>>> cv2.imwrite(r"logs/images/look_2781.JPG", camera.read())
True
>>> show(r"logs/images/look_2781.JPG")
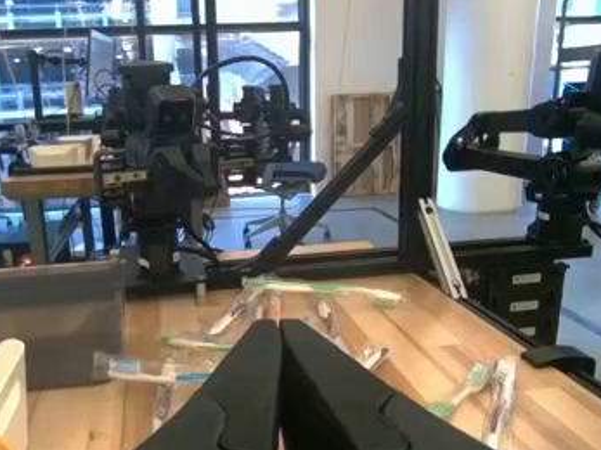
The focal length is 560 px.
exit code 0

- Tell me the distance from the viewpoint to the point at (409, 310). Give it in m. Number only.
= 0.68
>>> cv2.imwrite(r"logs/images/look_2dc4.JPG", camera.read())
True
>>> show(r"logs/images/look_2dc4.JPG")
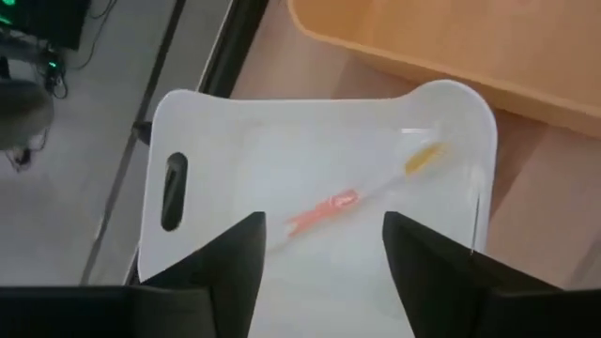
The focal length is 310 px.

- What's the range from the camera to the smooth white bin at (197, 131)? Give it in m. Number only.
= 0.21
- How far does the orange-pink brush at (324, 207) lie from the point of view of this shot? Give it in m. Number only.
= 0.22
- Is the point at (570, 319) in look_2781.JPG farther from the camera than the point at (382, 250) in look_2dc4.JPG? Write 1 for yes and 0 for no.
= 1
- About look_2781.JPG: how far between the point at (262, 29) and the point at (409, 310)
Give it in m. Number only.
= 4.05
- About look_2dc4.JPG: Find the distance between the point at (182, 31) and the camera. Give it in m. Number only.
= 1.60
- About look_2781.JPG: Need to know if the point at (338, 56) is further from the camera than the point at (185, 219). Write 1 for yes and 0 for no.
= 1
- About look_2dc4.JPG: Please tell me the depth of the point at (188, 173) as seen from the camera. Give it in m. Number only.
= 0.22
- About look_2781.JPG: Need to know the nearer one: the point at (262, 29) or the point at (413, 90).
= point at (413, 90)
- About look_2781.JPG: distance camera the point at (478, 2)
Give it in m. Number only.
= 3.95
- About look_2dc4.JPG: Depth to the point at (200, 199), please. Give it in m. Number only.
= 0.23
